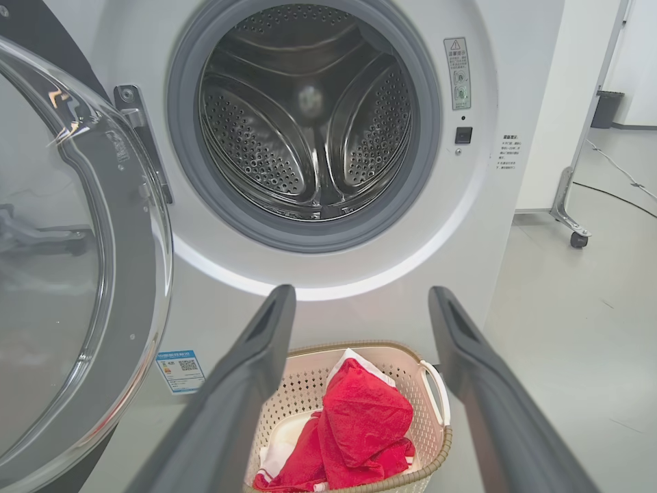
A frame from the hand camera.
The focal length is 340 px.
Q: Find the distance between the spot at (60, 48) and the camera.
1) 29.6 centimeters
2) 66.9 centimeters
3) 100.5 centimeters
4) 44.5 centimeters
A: 1
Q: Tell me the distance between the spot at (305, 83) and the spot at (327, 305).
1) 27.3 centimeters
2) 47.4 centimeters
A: 2
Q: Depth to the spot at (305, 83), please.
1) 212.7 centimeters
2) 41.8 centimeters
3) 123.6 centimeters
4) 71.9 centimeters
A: 4
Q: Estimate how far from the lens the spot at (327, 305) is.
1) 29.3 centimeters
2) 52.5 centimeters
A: 2
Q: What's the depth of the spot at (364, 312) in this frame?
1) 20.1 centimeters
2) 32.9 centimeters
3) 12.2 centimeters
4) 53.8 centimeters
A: 4
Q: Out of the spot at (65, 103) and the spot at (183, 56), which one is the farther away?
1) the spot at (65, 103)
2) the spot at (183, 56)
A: 2
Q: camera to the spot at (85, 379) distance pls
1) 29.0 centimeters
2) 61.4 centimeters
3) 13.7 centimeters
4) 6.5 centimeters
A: 1
